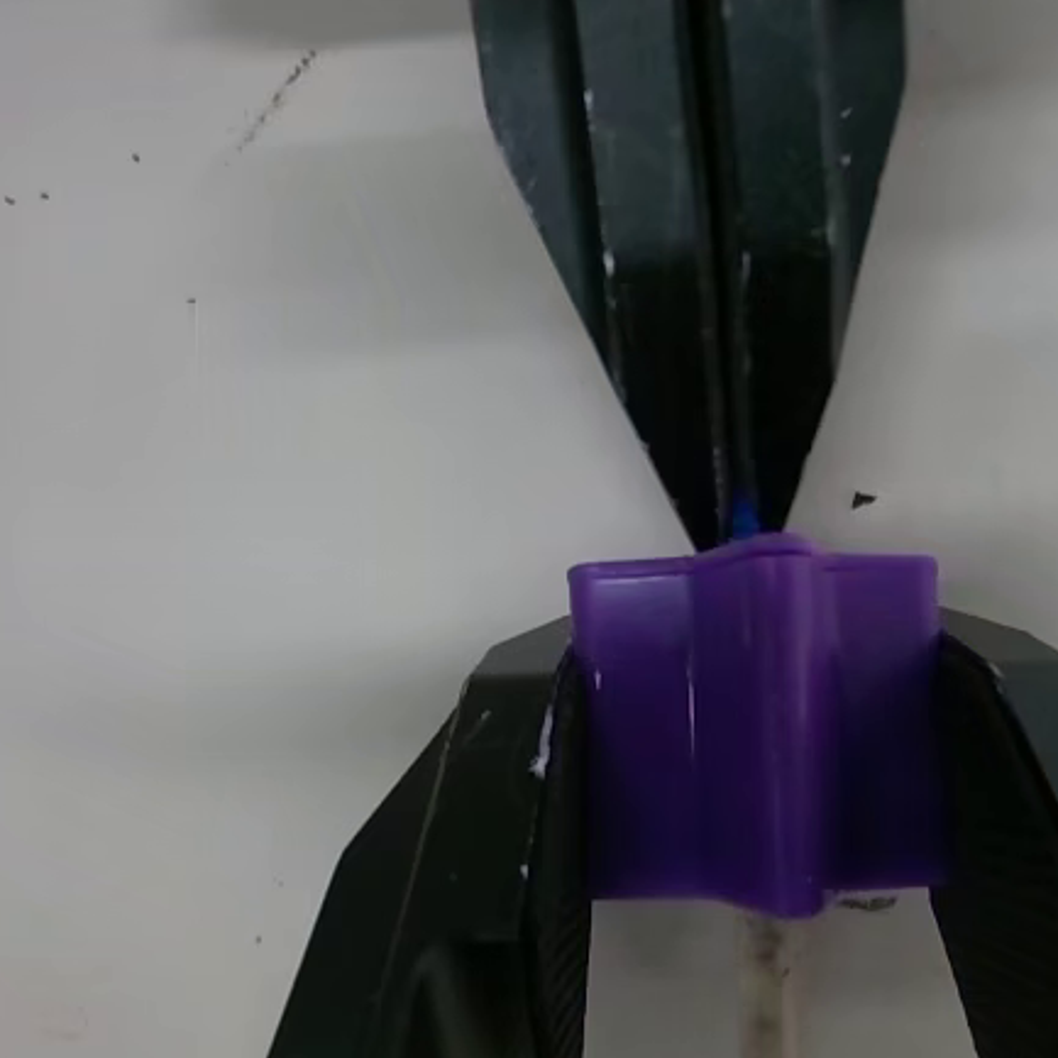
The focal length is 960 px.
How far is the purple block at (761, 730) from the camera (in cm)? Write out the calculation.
Physical size ~ 3.0 cm
Edges: (753, 539), (769, 915)
Size in pixels = sqrt((769 - 753)**2 + (915 - 539)**2) = 376 px
Distance = focal length * physical size / size in pixels = 960 * 3.0 / 376 = 7.7 cm
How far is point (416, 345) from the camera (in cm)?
10.8
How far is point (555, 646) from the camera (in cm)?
8.5
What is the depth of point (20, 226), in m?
0.113
